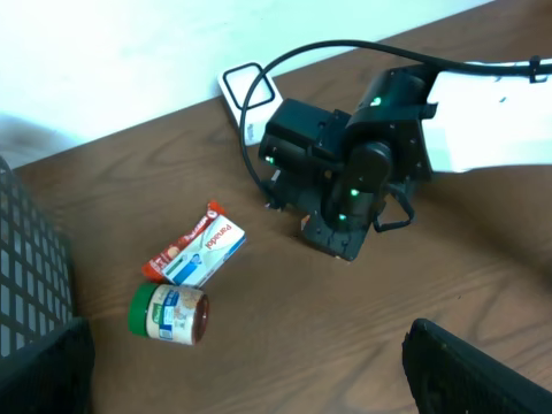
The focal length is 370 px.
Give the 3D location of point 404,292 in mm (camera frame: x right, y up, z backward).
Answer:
(171, -116, -518)

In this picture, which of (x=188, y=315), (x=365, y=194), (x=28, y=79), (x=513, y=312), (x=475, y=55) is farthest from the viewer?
(x=475, y=55)

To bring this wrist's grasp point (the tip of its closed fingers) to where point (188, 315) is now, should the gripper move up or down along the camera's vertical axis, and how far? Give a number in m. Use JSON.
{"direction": "down", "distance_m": 0.095}

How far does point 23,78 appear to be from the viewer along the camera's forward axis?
0.546 metres

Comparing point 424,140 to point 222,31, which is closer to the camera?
point 424,140

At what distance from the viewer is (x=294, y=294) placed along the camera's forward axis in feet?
1.698

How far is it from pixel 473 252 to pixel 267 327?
0.310 m

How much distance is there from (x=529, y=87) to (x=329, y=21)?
57.1 cm

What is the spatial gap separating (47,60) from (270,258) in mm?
455

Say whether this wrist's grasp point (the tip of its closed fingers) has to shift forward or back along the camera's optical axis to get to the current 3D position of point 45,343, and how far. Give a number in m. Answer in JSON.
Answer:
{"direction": "back", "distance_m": 0.020}

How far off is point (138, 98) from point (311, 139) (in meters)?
0.455

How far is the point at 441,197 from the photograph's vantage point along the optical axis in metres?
0.601

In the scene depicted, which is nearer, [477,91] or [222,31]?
[477,91]

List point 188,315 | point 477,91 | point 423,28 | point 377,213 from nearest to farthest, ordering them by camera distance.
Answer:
point 477,91, point 377,213, point 188,315, point 423,28

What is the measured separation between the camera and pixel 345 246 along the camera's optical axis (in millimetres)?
423

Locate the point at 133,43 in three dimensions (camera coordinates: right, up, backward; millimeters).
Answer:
(-231, 266, -586)

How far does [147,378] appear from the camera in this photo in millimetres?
459

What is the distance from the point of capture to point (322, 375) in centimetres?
46.2

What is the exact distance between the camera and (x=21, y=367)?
0.214 ft

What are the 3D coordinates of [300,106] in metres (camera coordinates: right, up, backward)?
(0.022, 0.094, -0.353)

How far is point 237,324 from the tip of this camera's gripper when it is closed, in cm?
42.1

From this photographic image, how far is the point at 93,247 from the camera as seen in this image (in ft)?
1.837

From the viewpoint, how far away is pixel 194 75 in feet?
2.237

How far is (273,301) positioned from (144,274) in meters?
0.193

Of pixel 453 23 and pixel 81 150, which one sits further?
pixel 453 23

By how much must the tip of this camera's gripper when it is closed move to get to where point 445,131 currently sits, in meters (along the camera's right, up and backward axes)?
(0.120, 0.084, -0.162)

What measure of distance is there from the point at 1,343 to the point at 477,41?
0.946 m
